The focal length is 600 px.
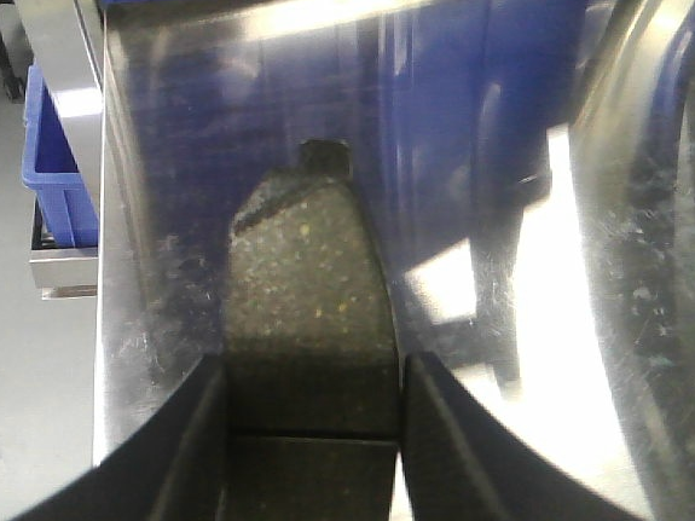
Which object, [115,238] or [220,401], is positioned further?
[115,238]

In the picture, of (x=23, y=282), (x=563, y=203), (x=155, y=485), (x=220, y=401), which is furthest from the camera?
(x=23, y=282)

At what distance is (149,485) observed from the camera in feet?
0.235

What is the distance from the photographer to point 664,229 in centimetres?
42.1

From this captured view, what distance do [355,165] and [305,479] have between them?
1.089 ft

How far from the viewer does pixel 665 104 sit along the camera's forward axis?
50.3 centimetres

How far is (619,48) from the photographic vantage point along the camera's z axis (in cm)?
54.3

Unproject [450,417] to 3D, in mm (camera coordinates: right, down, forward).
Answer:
(15, 23, 91)

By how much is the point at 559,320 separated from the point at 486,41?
28.1 centimetres

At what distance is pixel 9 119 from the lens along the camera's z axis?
1422mm

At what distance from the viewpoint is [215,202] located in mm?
394

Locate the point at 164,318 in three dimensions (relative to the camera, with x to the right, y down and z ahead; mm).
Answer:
(-105, 34, 341)

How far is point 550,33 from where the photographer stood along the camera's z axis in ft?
1.800

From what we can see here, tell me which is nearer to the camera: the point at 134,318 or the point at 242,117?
the point at 134,318

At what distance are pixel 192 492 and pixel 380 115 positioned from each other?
1.337ft

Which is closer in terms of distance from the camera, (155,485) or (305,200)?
(155,485)

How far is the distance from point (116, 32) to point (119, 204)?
0.192 m

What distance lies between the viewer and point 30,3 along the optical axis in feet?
1.588

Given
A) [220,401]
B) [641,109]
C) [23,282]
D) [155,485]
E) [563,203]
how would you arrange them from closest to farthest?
[155,485] → [220,401] → [563,203] → [641,109] → [23,282]

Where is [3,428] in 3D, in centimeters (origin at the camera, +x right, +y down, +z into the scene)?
(-61.7, 30.1, 105.7)

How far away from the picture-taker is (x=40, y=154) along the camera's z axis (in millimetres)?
692

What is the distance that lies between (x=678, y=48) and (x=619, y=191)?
0.211 meters

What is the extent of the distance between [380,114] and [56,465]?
2.973 ft
